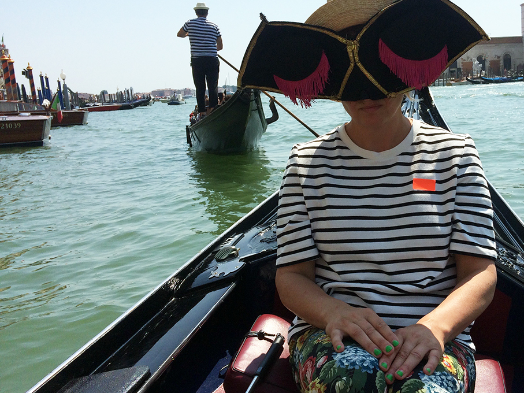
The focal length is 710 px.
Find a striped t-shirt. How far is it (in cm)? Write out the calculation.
Location: (385, 220)
Edges: (277, 222), (493, 216)
Apparent span = sqrt((493 - 277)^2 + (222 - 216)^2) = 216 px
True span ≈ 43.6 cm
Distance from the camera = focal length * true span / apparent span = 710 * 43.6 / 216 = 143.3 cm
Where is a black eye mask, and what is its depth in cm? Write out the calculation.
Location: (366, 57)
Edges: (239, 75), (482, 30)
Apparent span = sqrt((482 - 239)^2 + (75 - 30)^2) = 247 px
True span ≈ 48.1 cm
Distance from the camera = focal length * true span / apparent span = 710 * 48.1 / 247 = 138.3 cm
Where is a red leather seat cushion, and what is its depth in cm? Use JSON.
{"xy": [250, 363], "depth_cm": 155.2}
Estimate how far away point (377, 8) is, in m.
1.40
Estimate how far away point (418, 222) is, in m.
1.41
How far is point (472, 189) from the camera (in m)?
1.43
